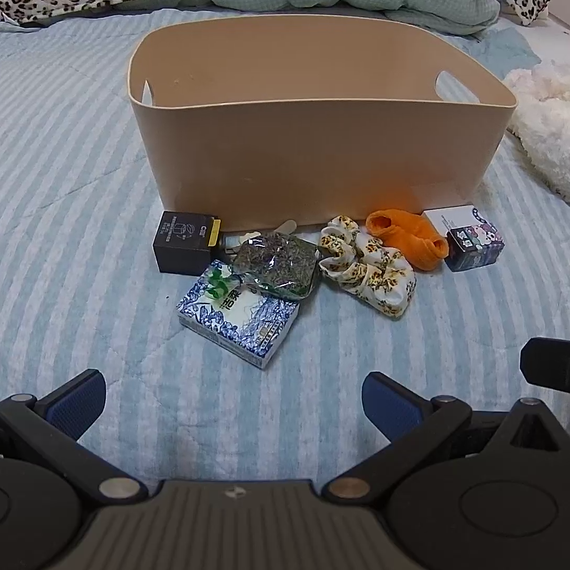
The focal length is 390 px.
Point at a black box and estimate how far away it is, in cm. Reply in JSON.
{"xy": [182, 248], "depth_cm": 24.0}
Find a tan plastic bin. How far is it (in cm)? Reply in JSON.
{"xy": [318, 159], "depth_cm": 22.1}
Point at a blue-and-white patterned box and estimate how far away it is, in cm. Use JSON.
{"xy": [237, 320], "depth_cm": 22.5}
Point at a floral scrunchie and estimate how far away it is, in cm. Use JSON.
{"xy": [366, 263], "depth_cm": 24.0}
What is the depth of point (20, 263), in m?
0.28
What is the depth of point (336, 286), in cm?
25.5
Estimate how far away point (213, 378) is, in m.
0.22
